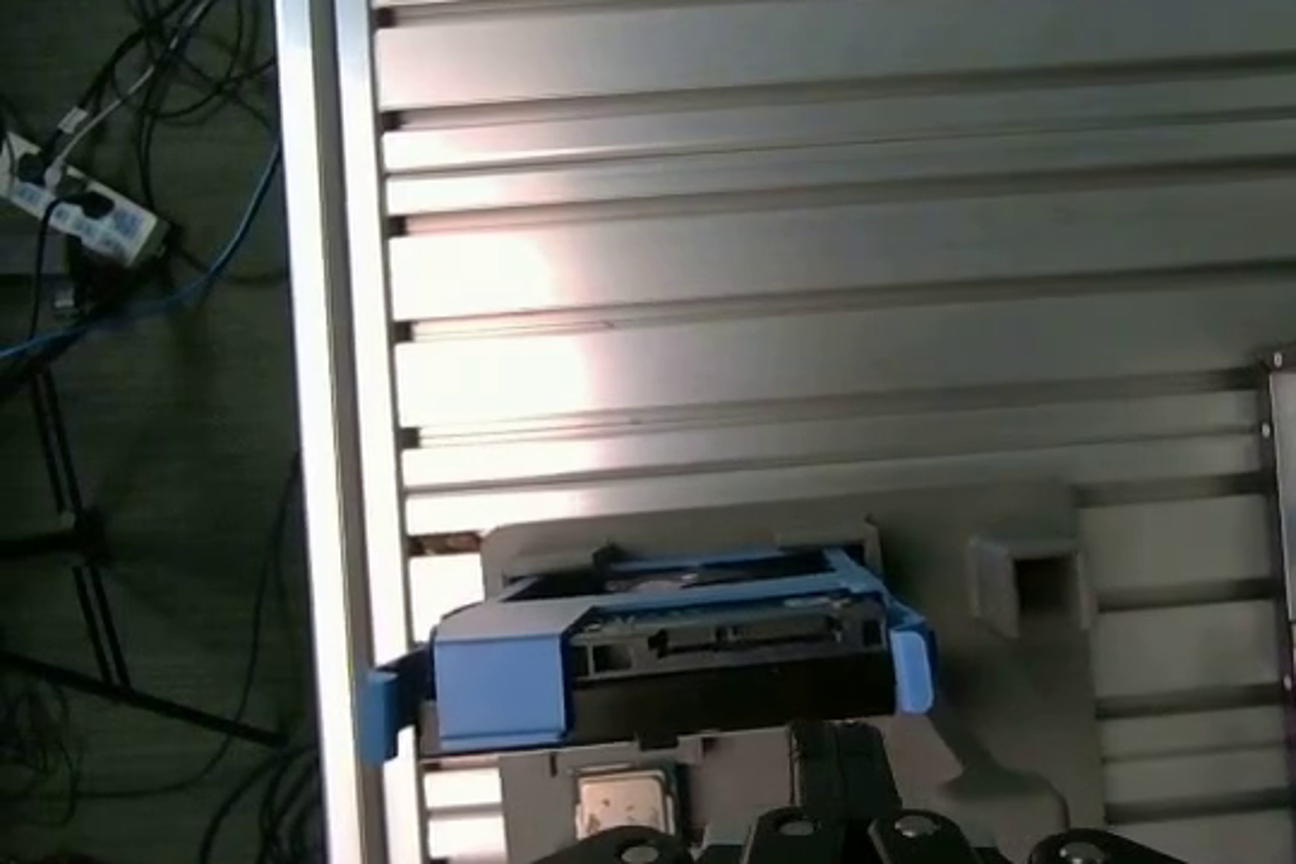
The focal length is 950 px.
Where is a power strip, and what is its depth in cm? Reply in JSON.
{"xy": [126, 236], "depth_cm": 115.1}
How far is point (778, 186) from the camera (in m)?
0.357
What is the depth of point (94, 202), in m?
1.148
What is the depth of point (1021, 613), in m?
0.346
